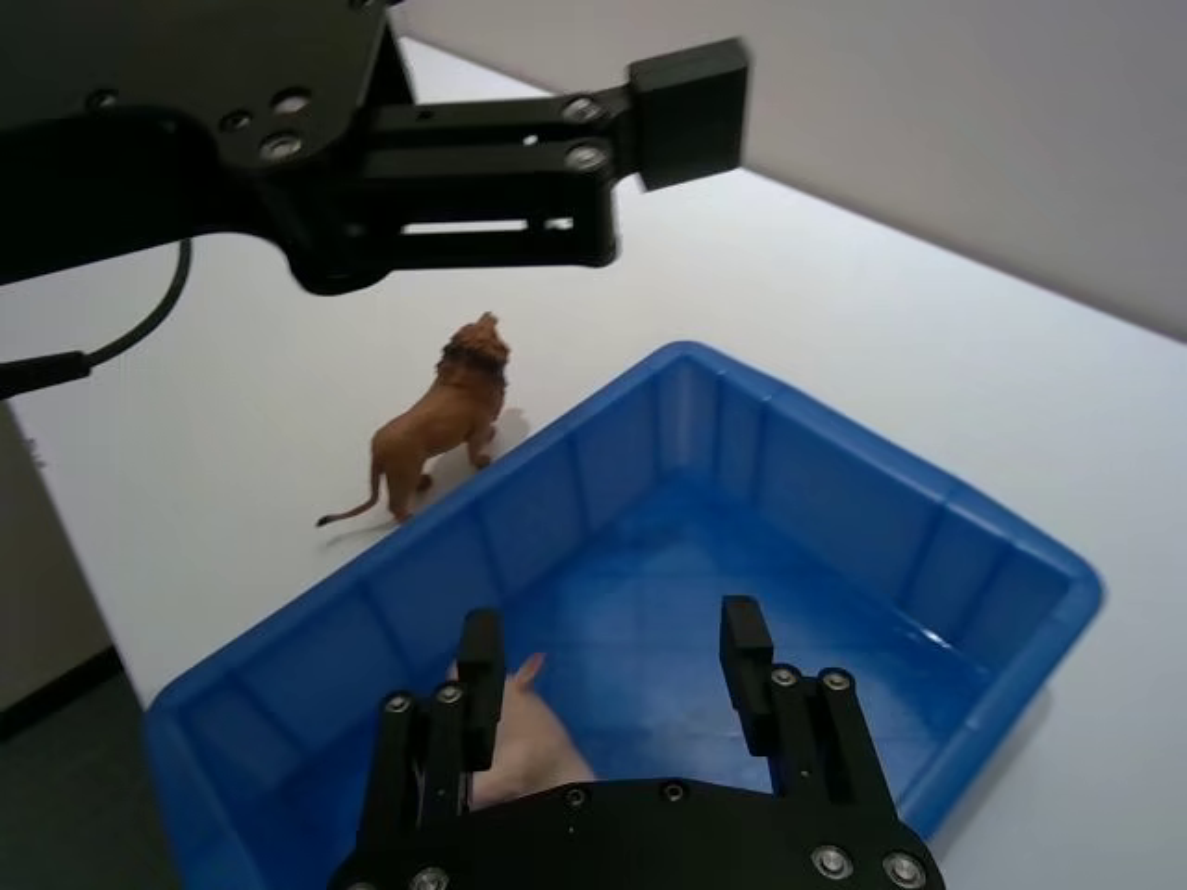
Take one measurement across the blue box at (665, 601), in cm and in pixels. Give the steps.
Physical size ≈ 26.6 cm
Opposite edges: (239, 639), (1085, 564)
Apparent size = √((1085 − 239)² + (639 − 564)²) = 849 px
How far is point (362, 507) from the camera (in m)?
0.341
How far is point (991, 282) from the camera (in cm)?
44.1
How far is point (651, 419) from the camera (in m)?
0.321
